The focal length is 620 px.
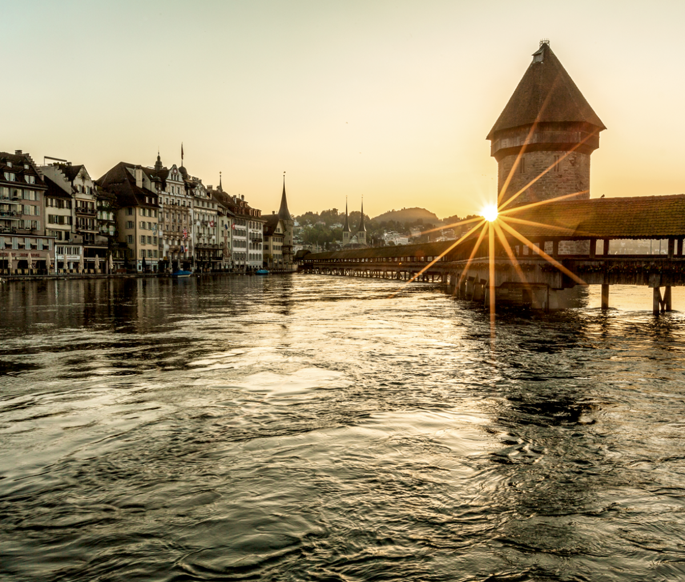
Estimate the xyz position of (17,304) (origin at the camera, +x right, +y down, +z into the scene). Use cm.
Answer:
(-1579, 65, 3009)

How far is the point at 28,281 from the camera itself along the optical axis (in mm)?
56031

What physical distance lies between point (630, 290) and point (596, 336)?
38.2 m

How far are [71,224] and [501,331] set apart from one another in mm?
62714

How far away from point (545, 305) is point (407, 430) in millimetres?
21629

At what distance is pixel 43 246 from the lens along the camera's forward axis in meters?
66.4

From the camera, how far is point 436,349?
15.4 metres

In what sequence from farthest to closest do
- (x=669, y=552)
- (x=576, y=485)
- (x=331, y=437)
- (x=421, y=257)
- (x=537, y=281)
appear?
1. (x=421, y=257)
2. (x=537, y=281)
3. (x=331, y=437)
4. (x=576, y=485)
5. (x=669, y=552)

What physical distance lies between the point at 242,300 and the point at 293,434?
28.8 m

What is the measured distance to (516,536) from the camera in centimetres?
483

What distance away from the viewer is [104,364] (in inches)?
512

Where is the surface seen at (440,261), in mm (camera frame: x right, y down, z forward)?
(9744, -2926, 61656)

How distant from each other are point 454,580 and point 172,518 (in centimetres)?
236

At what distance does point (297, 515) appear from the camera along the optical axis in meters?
5.23

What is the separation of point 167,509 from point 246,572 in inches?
50.4

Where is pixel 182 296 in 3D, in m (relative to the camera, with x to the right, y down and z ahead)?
(-10.00, 0.34, 38.84)

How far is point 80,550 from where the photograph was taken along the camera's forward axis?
462 centimetres

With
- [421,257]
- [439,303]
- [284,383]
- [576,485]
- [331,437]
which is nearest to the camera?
[576,485]

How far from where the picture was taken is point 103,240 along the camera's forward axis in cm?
7444

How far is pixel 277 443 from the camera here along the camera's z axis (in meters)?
7.26

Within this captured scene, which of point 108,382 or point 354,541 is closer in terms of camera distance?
point 354,541

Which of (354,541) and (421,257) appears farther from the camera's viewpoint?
(421,257)

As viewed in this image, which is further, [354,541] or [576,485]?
[576,485]
